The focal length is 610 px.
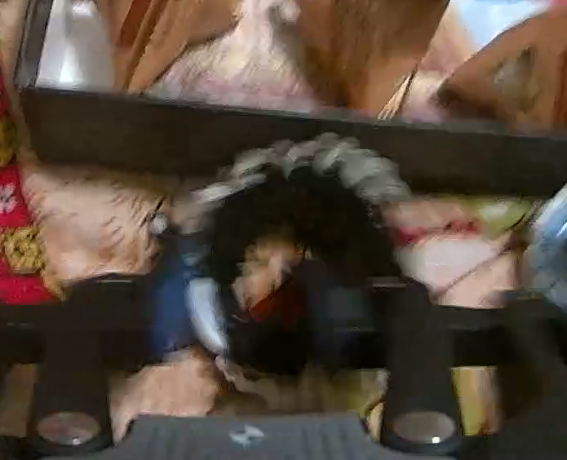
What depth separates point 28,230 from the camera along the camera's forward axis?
15.9cm

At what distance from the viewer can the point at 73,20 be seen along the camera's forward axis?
0.18 meters

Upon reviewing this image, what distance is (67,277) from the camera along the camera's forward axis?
0.16 metres

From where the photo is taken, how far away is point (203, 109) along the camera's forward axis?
0.14 metres

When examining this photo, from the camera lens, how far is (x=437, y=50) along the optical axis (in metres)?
0.22

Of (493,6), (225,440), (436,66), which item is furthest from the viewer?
(493,6)

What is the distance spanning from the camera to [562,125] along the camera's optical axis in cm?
19.1

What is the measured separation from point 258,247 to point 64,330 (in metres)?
0.08

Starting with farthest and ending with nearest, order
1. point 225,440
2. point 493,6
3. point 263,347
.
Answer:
point 493,6 → point 263,347 → point 225,440

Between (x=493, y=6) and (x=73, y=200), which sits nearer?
(x=73, y=200)

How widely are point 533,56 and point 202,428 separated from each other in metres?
0.17

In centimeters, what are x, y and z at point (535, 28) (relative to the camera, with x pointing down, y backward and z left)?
(-6.1, -17.6, -8.2)

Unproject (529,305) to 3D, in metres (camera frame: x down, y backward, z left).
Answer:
(0.014, -0.095, -0.040)

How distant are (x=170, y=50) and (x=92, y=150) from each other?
0.04m

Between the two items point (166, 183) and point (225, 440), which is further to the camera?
point (166, 183)

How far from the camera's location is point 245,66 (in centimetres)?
19.2

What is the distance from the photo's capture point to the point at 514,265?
192mm

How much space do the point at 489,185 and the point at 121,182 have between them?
0.12 m

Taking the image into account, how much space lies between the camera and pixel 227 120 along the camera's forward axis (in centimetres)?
14.7

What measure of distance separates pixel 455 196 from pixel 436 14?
0.194ft

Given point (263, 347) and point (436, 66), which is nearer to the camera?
point (263, 347)

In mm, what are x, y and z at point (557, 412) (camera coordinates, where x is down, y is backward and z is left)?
(23, -65, -32)

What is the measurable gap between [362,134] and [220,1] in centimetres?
6.5
